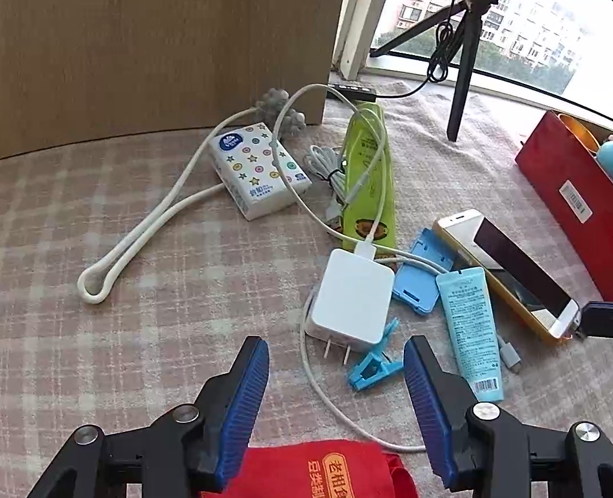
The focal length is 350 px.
**Question:** Determine whether the point at (255, 301) is positioned at a distance of less than 0.4 meters from the camera.
[A] No
[B] Yes
**Answer:** B

**Question:** Compute the norm of the vector from the point at (445, 311) to the point at (255, 301).
[A] 0.06 meters
[B] 0.09 meters
[C] 0.13 meters
**Answer:** C

**Question:** The point at (531, 138) or the point at (434, 420), which one's closer?
[A] the point at (531, 138)
[B] the point at (434, 420)
**Answer:** B

**Question:** What's the camera's distance to the point at (282, 402)?
[A] 0.19 meters
[B] 0.02 meters
[C] 0.04 meters
[D] 0.09 meters
**Answer:** A

**Question:** Say which is more distant from the camera: the point at (257, 323) or the point at (410, 47).
[A] the point at (257, 323)
[B] the point at (410, 47)
**Answer:** B

